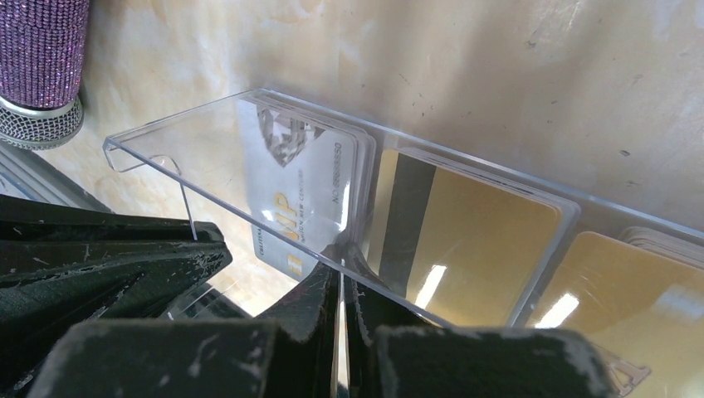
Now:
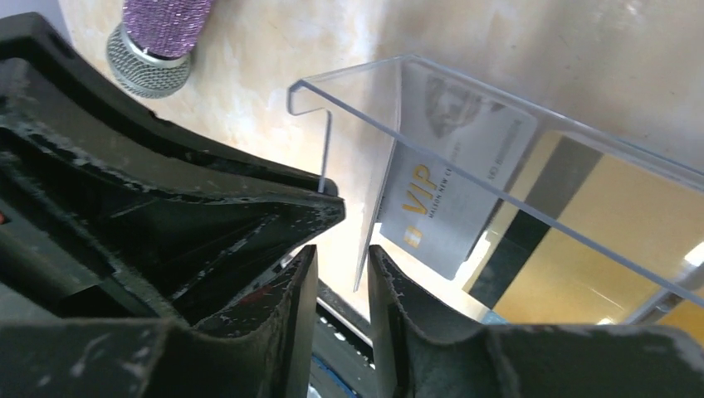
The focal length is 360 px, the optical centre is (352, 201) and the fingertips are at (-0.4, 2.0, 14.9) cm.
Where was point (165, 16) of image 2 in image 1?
[26, 71]
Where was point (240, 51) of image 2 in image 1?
[126, 95]
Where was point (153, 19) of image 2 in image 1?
[14, 72]
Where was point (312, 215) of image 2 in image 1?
[189, 265]
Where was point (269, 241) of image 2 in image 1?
[143, 300]
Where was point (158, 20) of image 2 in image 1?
[20, 72]
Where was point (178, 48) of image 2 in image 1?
[54, 98]
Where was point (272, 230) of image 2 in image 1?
[142, 289]
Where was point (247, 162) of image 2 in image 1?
[100, 223]
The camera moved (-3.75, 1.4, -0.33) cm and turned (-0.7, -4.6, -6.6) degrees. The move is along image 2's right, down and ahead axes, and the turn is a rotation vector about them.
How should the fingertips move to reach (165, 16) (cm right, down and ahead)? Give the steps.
Match in image 1: (26, 71)
Lens distortion: small
Corrected for the turn = (26, 71) rotated by (0.7, 4.6, 6.6) degrees = (90, 42)
Disparity in x = 90 - 165 = -75 px
Pixels from centre = 90 - 352 = -262 px
Depth = (focal length · move right - pixels from centre · move ahead) / disparity = (360 · (-3.75) - (-262) · (-0.33)) / (-75) = (-1350 - 86.46) / (-75) = -1436.46 / (-75) = 19.2 cm
Right of the camera ≈ -10.1 cm
Down from the camera ≈ -10.0 cm
From the fingertips = (right, down, depth) - fingertips = (-10.1, -10.0, 19.2) - (-0.4, 2.0, 14.9) = (-9.7, -12.0, 4.3) cm
Between the fingers? no
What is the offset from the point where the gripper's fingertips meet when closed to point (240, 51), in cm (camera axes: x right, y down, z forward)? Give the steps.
Match in image 1: (126, 95)
Lens distortion: small
Corrected for the turn = (126, 95) rotated by (0.7, 4.6, 6.6) degrees = (177, 72)
Disparity in x = 177 - 240 = -63 px
Pixels from centre = 177 - 352 = -175 px
Depth = (focal length · move right - pixels from centre · move ahead) / disparity = (360 · (-3.75) - (-175) · (-0.33)) / (-63) = (-1350 - 57.75) / (-63) = -1407.75 / (-63) = 22.3 cm
Right of the camera = (x - centre x) · depth / focal length = (240 - 352) · 22.3 / 360 = -6.9 cm
Down from the camera = (y - centre y) · depth / focal length = (51 - 201) · 22.3 / 360 = -9.3 cm
From the fingertips = (right, down, depth) - fingertips = (-6.9, -9.3, 22.3) - (-0.4, 2.0, 14.9) = (-6.5, -11.3, 7.4) cm
Between the fingers? no
